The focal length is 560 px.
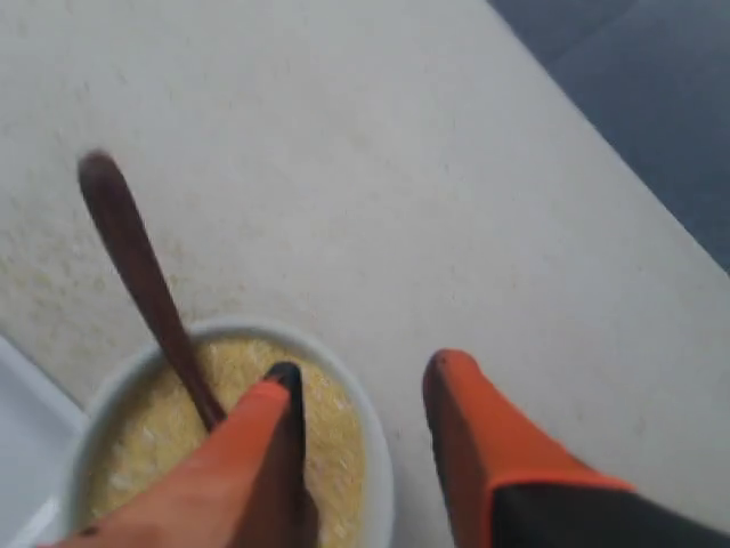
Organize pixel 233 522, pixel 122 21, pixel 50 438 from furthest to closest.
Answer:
pixel 122 21, pixel 50 438, pixel 233 522

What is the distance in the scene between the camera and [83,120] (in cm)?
26.6

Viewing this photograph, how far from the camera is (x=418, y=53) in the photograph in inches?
14.76

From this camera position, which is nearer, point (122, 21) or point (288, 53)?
point (122, 21)

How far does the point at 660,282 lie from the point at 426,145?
0.22 metres

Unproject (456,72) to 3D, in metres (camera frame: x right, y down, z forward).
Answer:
(0.064, -0.122, 0.388)

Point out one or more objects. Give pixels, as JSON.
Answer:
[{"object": "spoon", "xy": [142, 275]}]

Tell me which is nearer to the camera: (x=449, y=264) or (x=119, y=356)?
(x=119, y=356)

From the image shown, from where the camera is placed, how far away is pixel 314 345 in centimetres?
23.8

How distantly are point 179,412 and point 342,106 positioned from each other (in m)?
0.20

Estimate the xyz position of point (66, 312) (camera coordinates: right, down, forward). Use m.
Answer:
(-0.128, 0.027, 0.245)

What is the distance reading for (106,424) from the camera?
0.21m

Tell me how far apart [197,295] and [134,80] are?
111 millimetres

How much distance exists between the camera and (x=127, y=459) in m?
0.20

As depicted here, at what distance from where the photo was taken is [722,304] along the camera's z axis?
1.537 ft

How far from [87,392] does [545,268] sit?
28.5 cm

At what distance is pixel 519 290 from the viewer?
1.208 ft

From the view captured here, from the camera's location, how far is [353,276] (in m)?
0.31
